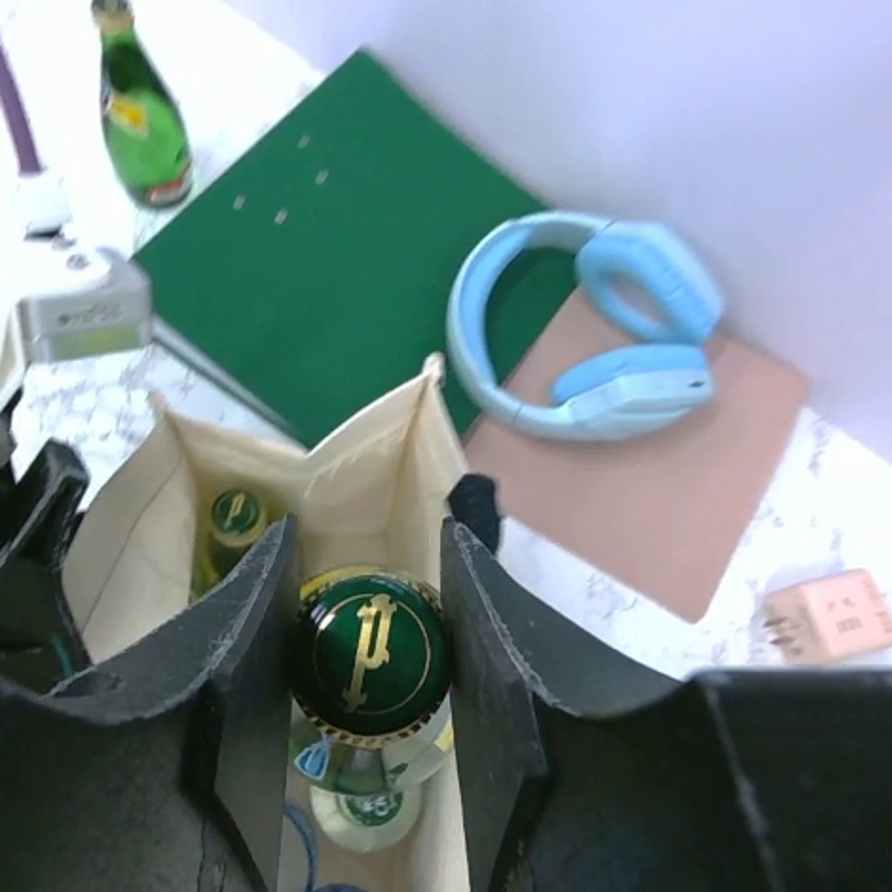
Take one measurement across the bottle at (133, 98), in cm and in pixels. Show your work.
Actual size ~ 5.1 cm
Opposite edges: (101, 107), (165, 91)
Size in pixels = sqrt((165 - 101)**2 + (107 - 91)**2) = 66 px
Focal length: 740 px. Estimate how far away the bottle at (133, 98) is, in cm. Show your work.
Depth = focal length * actual size / size in pixels = 740 * 5.1 / 66 = 57.2 cm
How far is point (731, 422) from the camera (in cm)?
61.2
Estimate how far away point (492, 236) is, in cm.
58.7
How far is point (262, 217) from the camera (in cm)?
59.5
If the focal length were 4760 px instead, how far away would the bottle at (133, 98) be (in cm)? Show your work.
Depth = focal length * actual size / size in pixels = 4760 * 5.1 / 66 = 367.8 cm
